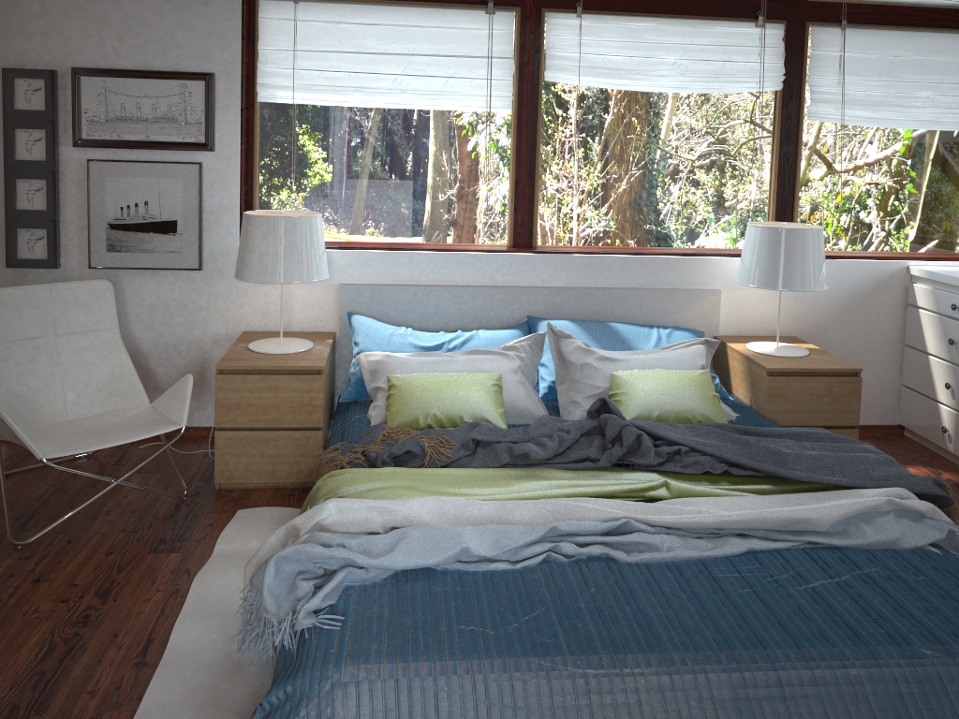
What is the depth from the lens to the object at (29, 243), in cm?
371.9
